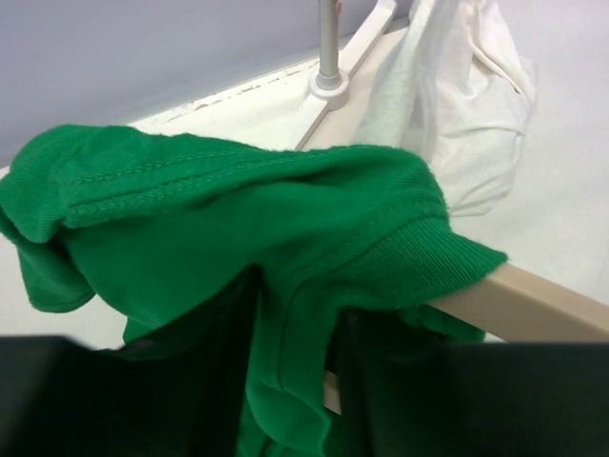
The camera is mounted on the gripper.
- distance from camera to the t-shirt at (238, 209): 0.121 meters
- the point at (474, 19) / the t-shirt at (238, 209) distance: 0.486 meters
- sensor-to-point at (408, 341) distance: 0.077 meters
- depth order the point at (474, 19) vs the point at (520, 280) - farther: the point at (474, 19)
- the point at (355, 239) observed depth: 0.103 meters
- the point at (198, 313) distance from lens: 0.096 meters
- the point at (382, 320) distance from viewpoint: 0.092 meters
